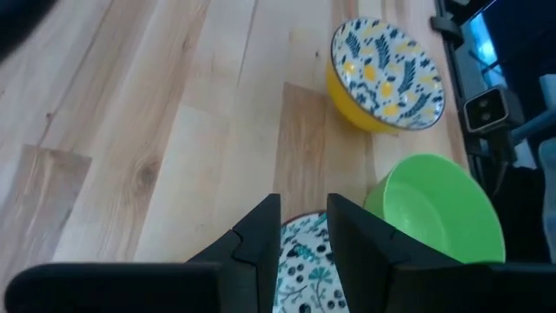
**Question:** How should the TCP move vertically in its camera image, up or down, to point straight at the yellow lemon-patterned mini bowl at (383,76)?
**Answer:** Up

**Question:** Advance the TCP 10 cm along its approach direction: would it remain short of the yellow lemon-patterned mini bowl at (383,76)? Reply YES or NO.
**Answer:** YES

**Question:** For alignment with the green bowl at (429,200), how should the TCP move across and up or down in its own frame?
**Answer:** Right by 13.7 cm; down by 7.7 cm

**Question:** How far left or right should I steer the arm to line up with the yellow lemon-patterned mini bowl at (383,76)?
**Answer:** Right by 10.0 cm

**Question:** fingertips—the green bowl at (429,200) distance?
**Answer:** 21.6 cm

